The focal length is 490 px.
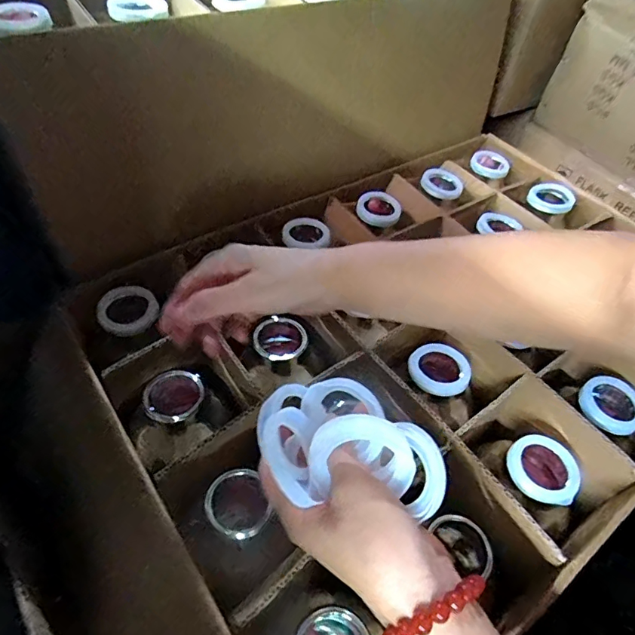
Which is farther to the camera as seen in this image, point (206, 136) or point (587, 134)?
point (587, 134)

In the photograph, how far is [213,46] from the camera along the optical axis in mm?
498

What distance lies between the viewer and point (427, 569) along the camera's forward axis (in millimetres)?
253

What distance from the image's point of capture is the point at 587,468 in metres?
0.46

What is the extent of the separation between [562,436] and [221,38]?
51.2 cm

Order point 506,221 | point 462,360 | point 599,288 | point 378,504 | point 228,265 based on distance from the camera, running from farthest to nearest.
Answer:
point 506,221 > point 462,360 > point 228,265 > point 599,288 > point 378,504

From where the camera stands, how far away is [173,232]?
53.6cm

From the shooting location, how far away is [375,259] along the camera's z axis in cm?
36.4

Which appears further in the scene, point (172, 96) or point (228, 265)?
point (172, 96)

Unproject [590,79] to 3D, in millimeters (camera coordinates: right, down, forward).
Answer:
(402, -351, 729)

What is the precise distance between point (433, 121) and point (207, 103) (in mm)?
378

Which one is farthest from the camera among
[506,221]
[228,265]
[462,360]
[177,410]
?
[506,221]

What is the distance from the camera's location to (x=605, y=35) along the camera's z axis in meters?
0.70

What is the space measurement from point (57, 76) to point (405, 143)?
1.560ft

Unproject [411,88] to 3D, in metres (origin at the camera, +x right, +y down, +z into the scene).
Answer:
(0.133, -0.324, 0.699)

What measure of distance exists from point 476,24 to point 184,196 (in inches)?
18.41

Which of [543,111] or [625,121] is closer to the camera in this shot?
[625,121]

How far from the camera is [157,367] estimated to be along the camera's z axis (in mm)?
478

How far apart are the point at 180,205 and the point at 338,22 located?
0.904 ft

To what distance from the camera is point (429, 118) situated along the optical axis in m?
0.74

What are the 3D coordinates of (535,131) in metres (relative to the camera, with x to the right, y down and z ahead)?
(0.380, -0.323, 0.860)

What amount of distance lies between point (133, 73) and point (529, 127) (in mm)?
687

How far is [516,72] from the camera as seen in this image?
0.81 m
